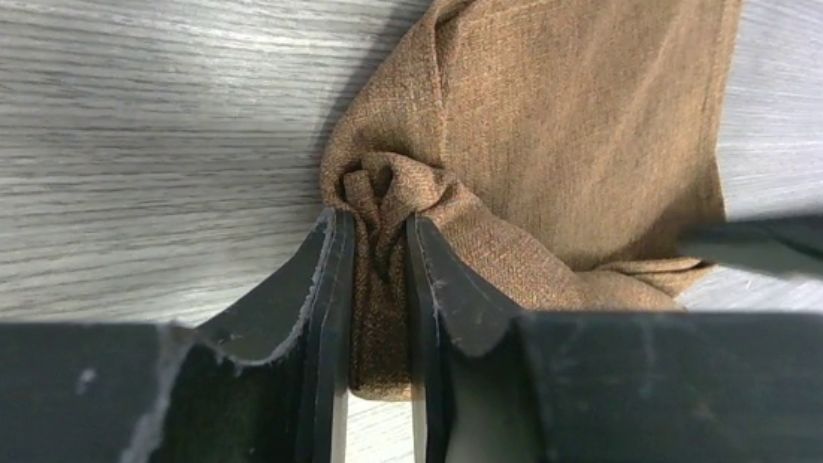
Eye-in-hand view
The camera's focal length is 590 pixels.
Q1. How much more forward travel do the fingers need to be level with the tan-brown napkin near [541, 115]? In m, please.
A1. 0.056 m.

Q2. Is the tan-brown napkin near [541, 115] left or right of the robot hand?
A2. Right.

